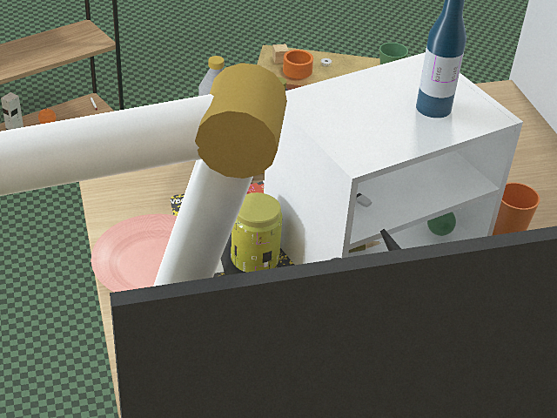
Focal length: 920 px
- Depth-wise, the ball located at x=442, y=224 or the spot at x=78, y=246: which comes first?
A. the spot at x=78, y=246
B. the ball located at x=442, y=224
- B
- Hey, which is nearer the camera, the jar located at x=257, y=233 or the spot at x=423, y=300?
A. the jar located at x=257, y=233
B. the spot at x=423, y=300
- B
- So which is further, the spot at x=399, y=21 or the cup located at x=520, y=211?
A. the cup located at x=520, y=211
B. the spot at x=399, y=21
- B
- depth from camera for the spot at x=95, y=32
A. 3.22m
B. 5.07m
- A
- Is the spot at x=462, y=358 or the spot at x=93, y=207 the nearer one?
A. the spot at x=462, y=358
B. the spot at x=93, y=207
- A
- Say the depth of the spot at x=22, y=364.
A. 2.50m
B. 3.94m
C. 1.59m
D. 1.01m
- A
